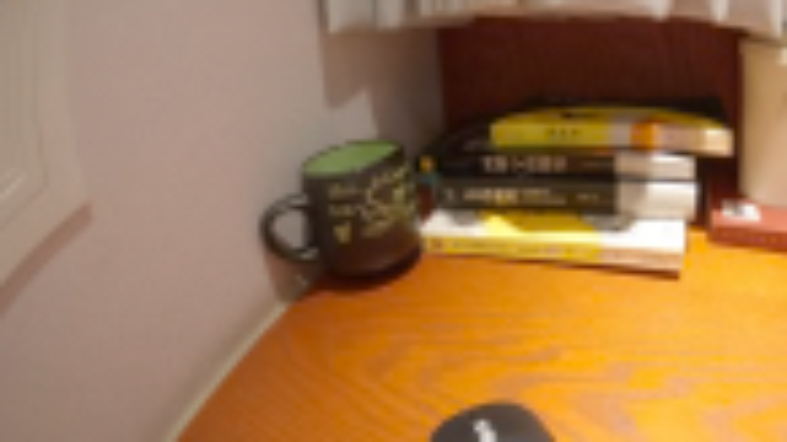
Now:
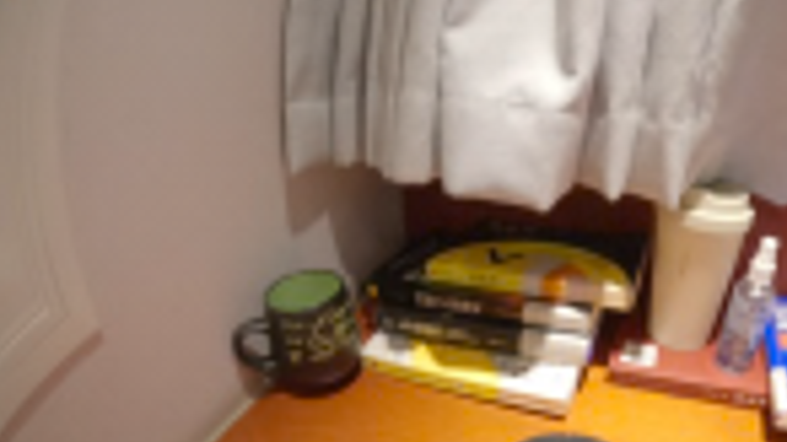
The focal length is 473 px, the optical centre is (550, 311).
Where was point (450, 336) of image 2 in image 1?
[528, 201]
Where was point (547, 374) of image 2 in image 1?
[652, 229]
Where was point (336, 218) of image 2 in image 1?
[375, 96]
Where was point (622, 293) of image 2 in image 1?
[724, 137]
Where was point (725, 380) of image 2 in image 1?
out of view
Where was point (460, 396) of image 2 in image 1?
[551, 263]
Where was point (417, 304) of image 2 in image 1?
[486, 169]
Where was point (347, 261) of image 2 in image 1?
[388, 147]
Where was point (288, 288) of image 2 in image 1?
[330, 157]
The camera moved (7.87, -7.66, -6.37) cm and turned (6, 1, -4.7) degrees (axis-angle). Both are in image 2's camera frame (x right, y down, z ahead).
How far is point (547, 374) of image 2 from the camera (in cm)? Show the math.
Same point in image 1: (652, 229)
Lens distortion: small
Corrected for the turn = (652, 229) rotated by (-6, -1, 4.7) degrees = (647, 288)
Parallax in x = 647 - 547 = 100 px
Pixels from centre = 647 - 550 = 97 px
Depth = (focal length × move right - pixels from centre × move ahead) / parallax = (473 × 7.87 - 97 × (-6.37)) / 100 = (3722.51 - (-617.89)) / 100 = 4340.4 / 100 = 43.4 cm
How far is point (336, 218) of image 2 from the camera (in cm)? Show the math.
Same point in image 1: (375, 96)
Lens distortion: too large to triangulate
Depth ≈ 49.3 cm
